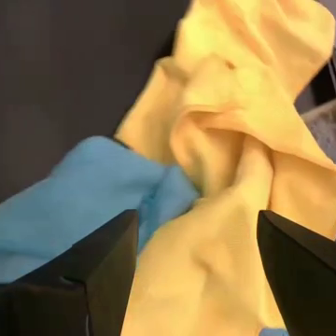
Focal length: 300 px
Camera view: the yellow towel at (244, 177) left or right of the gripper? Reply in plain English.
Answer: Relative to my fingers, the yellow towel at (244, 177) is on my right.
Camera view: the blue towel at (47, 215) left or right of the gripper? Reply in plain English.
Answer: Relative to my fingers, the blue towel at (47, 215) is on my left.
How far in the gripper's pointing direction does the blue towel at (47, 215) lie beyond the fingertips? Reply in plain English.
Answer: For the fingertips to be even with the blue towel at (47, 215), the arm must advance 5.1 centimetres.
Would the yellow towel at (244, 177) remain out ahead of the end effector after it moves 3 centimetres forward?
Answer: Yep
